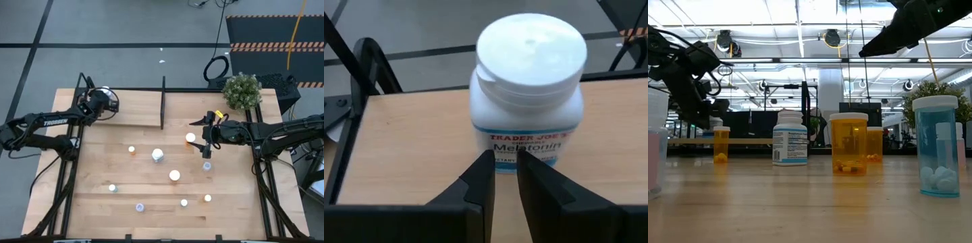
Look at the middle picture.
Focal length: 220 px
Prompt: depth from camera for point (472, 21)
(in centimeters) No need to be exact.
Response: 170 centimeters

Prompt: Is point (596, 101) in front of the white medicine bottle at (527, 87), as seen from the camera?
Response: no

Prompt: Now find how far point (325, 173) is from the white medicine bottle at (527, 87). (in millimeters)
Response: 200 millimeters

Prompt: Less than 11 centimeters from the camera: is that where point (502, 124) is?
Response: yes

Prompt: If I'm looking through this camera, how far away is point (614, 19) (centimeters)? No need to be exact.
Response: 163 centimeters

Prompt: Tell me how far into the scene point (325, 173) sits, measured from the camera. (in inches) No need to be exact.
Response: 7 inches

